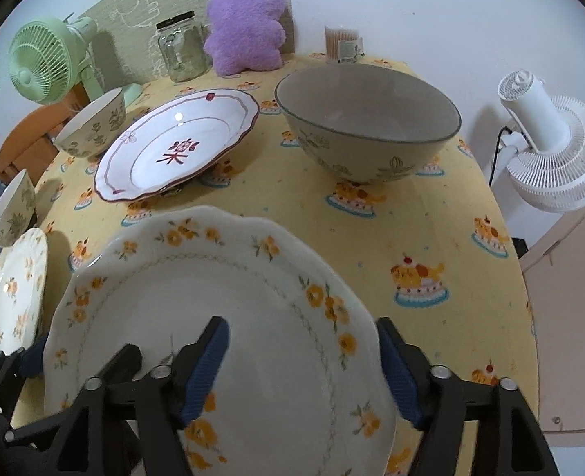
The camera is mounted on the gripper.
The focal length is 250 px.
<question>How far does the point at column 227, row 276 lie from the point of view of this shot? (Unit: m) Leave out the unit.</question>
<answer>0.138</answer>
<question>Find the distance between the point at column 216, row 312 and the point at column 484, row 107. (Unit: m) Leave out the unit.</question>
<answer>0.678</answer>
<question>Guess how far the point at column 484, row 107 is from the lens. (Unit: m) Leave out the unit.</question>
<answer>0.412</answer>
<question>Find the depth of the point at column 231, row 197. (Unit: m) Leave out the unit.</question>
<answer>0.191</answer>
